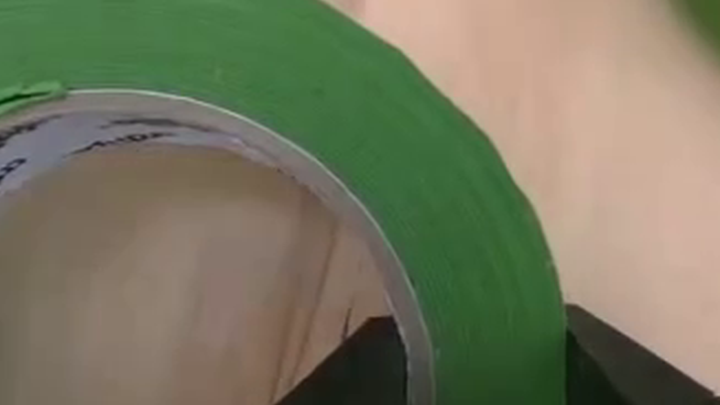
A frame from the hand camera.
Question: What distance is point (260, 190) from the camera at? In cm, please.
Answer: Approximately 13.8 cm.

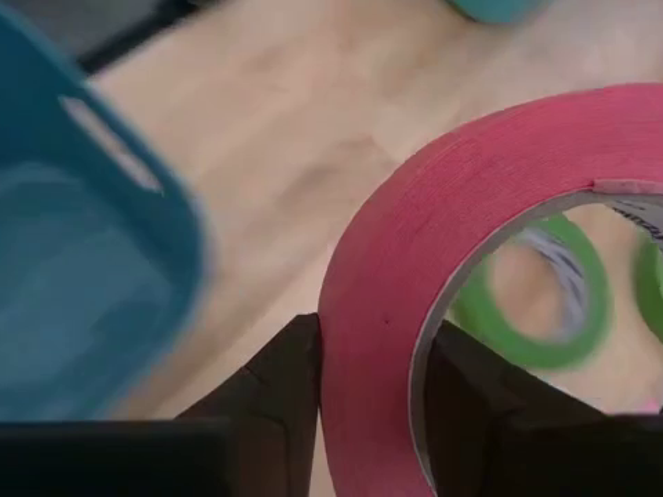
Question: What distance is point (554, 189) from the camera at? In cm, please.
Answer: Approximately 8.1 cm.

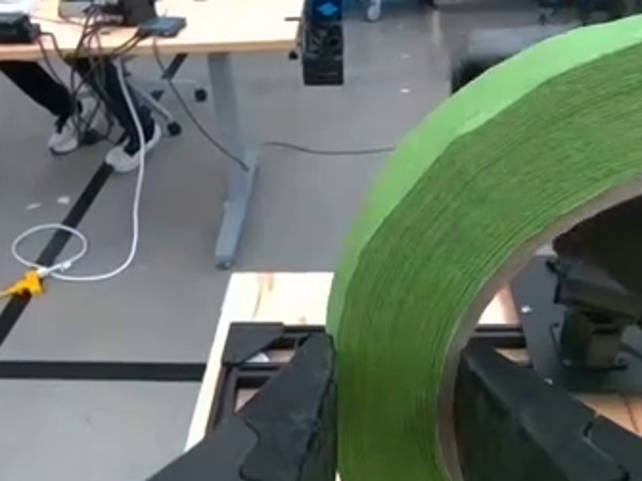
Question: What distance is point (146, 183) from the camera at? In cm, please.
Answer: Approximately 270.6 cm.

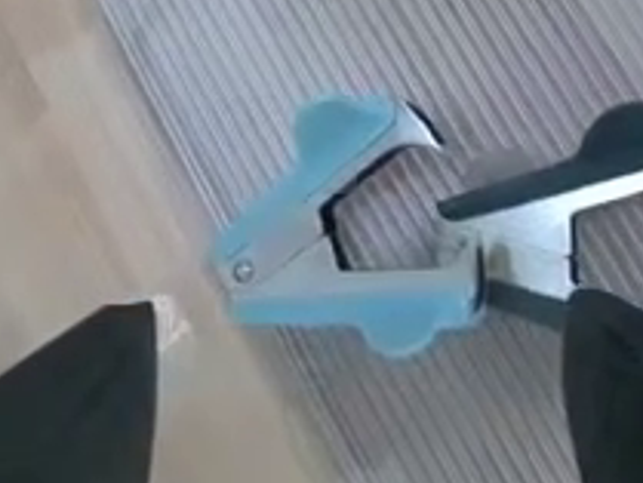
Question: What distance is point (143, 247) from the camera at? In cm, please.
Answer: Approximately 22.6 cm.

